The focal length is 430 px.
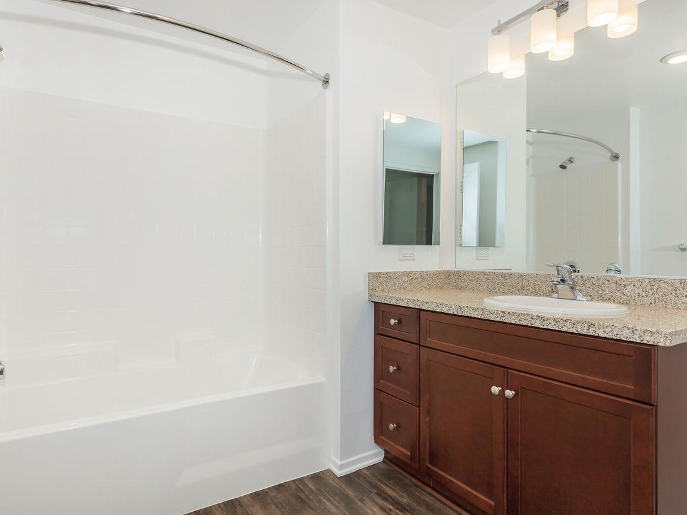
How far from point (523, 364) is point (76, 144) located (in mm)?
2495

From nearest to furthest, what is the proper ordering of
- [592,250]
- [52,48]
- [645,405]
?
[645,405] < [592,250] < [52,48]

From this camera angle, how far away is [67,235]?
234 centimetres

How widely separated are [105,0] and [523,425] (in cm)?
285

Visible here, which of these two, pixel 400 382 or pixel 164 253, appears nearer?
pixel 400 382

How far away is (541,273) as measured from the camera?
2.07 m

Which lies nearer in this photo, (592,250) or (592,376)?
(592,376)

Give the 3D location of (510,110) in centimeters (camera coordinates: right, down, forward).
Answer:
(87, -77, 226)

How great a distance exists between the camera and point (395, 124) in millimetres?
2320

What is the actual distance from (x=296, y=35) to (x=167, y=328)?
1.95 m

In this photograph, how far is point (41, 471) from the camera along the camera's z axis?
5.08ft

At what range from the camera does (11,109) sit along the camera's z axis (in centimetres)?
219

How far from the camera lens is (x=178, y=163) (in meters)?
2.68

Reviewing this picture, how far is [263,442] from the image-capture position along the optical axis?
203 centimetres

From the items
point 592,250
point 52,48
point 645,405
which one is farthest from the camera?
point 52,48

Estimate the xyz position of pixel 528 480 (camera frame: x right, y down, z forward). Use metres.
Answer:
(0.64, 0.78, 1.51)

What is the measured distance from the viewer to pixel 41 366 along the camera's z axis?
2.21 metres

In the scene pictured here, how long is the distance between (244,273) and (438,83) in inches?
67.5

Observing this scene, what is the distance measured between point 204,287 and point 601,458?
2.26m

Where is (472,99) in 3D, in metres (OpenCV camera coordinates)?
(0.73, -0.89, 2.43)

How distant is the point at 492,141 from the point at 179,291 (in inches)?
80.6

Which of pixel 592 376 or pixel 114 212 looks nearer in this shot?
pixel 592 376

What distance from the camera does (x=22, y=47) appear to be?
2.23 metres
